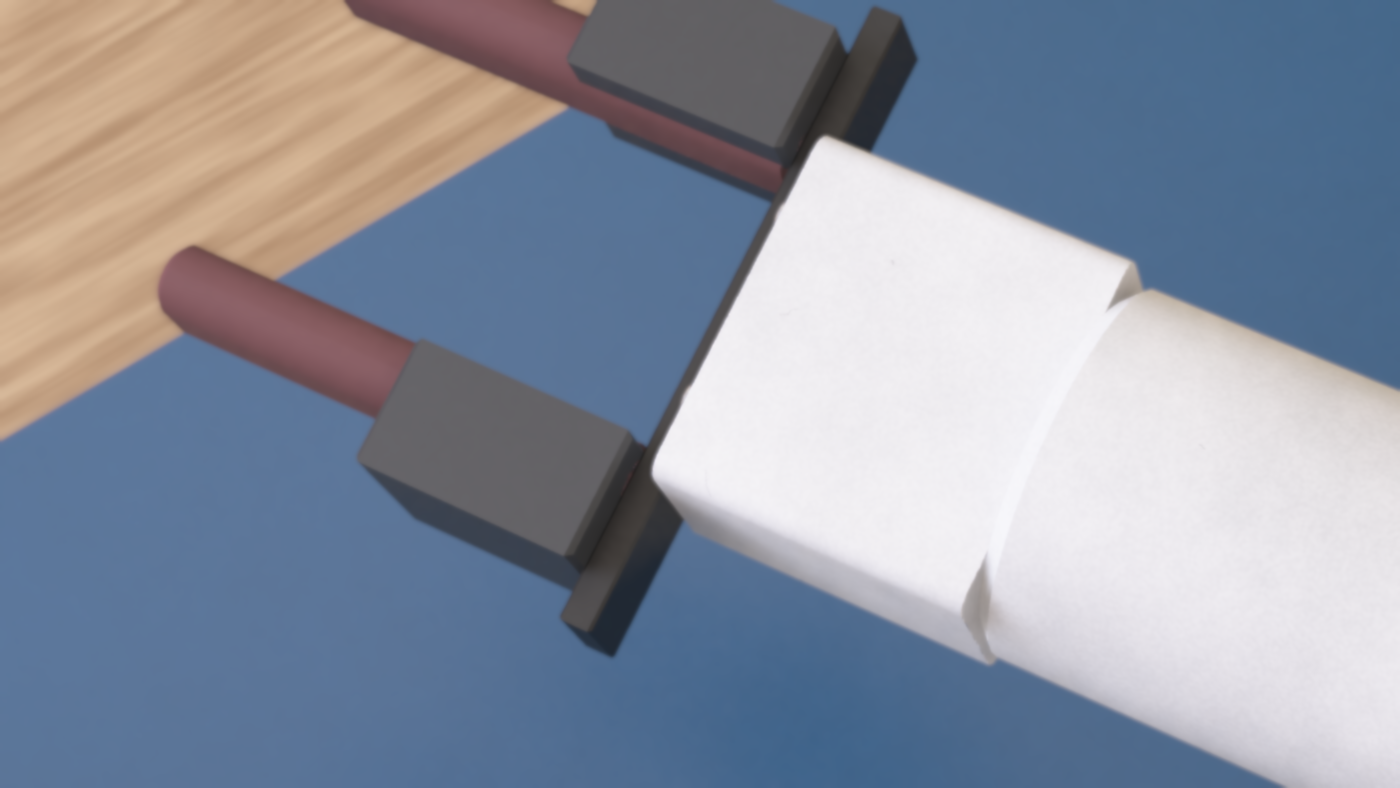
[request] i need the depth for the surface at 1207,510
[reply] 61.0 cm
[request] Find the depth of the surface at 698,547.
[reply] 81.8 cm
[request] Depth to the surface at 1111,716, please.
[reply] 79.9 cm
